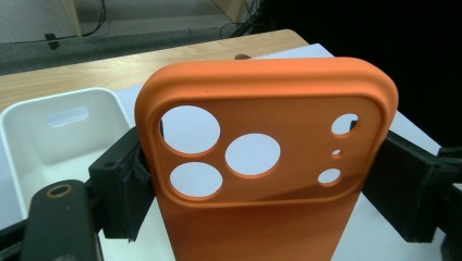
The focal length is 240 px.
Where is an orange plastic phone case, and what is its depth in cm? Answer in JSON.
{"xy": [274, 216], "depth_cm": 9.1}
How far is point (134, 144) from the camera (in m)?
0.077
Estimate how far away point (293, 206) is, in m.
0.088
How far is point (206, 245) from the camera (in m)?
0.098
